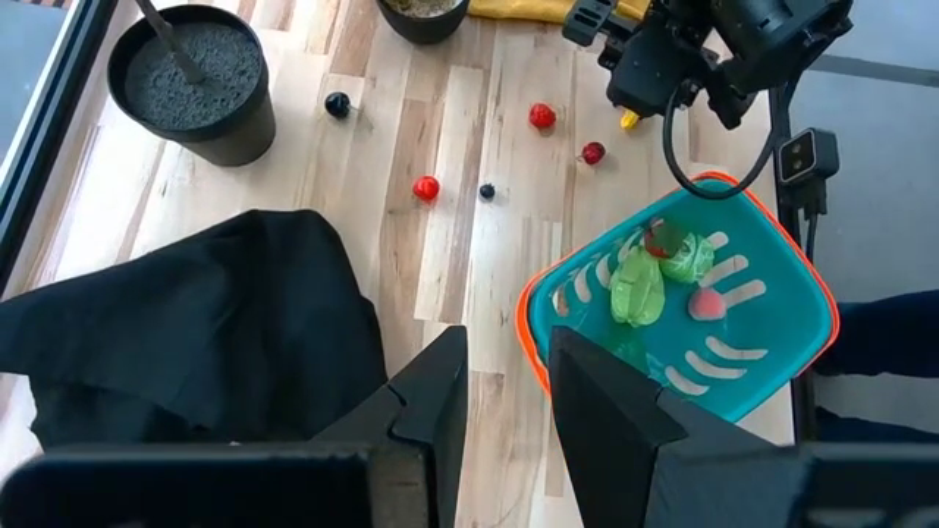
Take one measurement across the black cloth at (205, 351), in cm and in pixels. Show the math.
Actual size ≈ 27.2 cm
Endpoints: (38, 413), (360, 295)
Apparent size = √((360 - 38)² + (413 - 295)²) = 343 px
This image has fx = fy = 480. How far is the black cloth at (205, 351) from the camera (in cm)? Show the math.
Distance from the camera = focal length · actual size / apparent size = 480 · 27.2 / 343 = 38.1 cm
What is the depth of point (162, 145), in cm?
46.3
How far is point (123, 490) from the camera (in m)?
0.04
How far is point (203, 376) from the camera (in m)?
0.37
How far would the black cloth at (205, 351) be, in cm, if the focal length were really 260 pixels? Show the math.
Distance from the camera = focal length · actual size / apparent size = 260 · 27.2 / 343 = 20.6 cm
